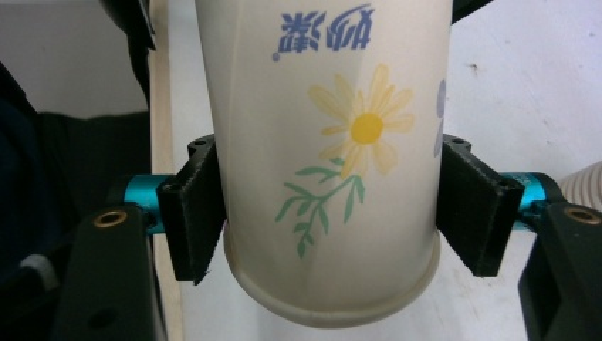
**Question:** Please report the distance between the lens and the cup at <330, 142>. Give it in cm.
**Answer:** 6.9

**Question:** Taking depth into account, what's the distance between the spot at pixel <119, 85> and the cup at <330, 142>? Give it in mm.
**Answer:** 1168

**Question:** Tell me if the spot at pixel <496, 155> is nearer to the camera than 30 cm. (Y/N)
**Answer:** Y.

